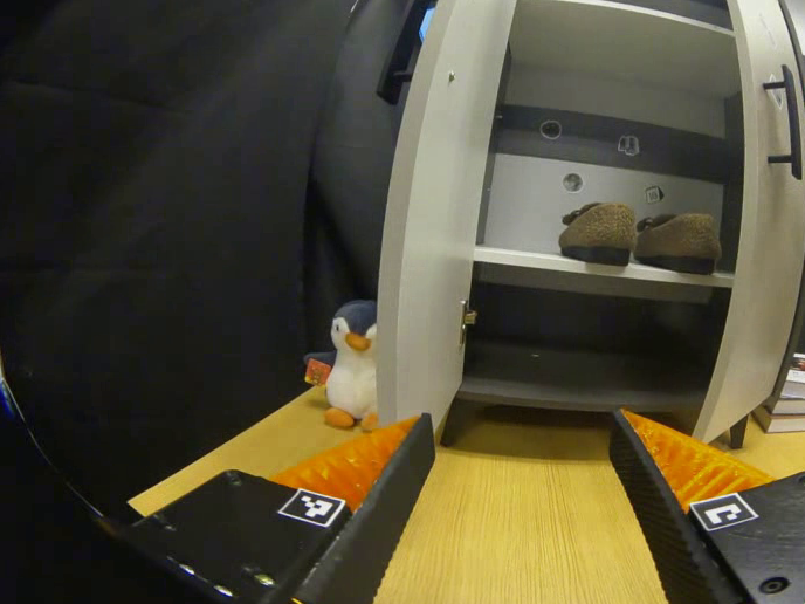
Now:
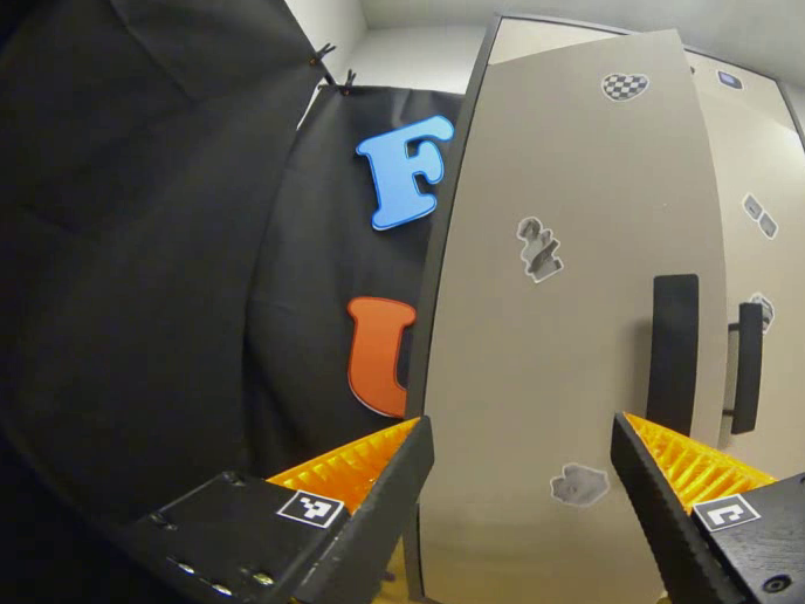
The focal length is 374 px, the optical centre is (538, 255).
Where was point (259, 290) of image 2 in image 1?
[322, 141]
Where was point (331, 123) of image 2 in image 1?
[380, 7]
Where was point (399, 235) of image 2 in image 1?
hidden
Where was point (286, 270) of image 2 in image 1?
[347, 123]
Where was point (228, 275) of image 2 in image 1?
[297, 129]
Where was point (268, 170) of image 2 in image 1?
[328, 46]
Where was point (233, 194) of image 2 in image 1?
[301, 65]
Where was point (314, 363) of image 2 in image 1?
[370, 197]
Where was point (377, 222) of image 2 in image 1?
hidden
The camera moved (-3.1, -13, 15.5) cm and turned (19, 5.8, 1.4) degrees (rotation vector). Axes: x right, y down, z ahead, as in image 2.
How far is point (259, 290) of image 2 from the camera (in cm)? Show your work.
Same point in image 1: (322, 141)
Lens distortion: too large to triangulate
Estimated depth ≈ 62.8 cm
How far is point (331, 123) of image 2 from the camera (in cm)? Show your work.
Same point in image 1: (380, 7)
Lens distortion: too large to triangulate
Estimated depth ≈ 82.2 cm
